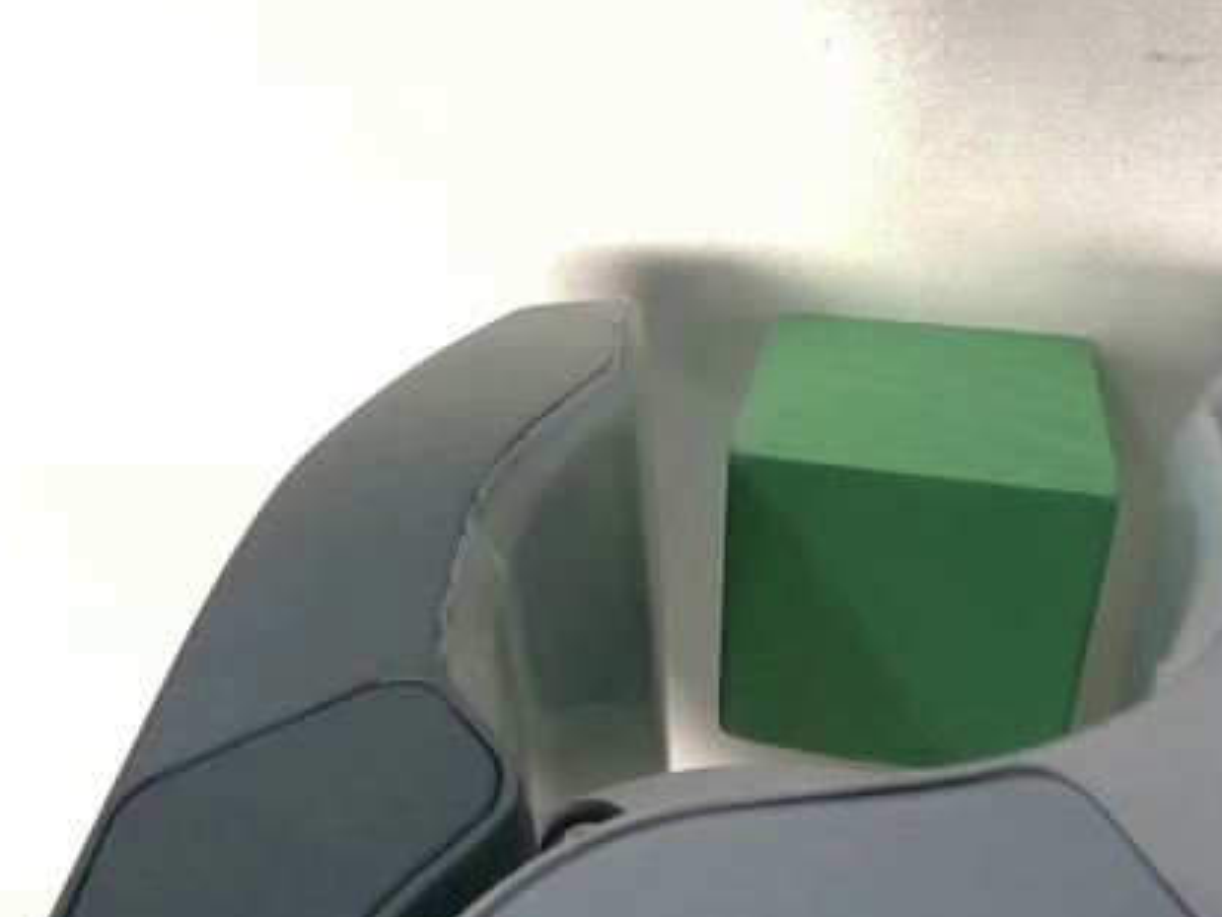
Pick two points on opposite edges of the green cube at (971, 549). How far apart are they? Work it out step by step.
Real size ≈ 3.9 cm
Endpoints: (726, 525), (1108, 563)
Size in the image = sqrt((1108 - 726)^2 + (563 - 525)^2) = 384 px
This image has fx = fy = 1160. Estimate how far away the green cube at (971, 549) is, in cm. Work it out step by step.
Depth = focal length * real size / size in the image = 1160 * 3.9 / 384 = 11.8 cm
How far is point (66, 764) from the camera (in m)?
0.242
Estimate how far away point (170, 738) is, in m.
0.073
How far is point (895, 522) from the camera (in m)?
0.118
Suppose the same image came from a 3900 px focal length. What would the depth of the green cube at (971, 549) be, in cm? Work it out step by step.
Depth = focal length * real size / size in the image = 3900 * 3.9 / 384 = 39.6 cm
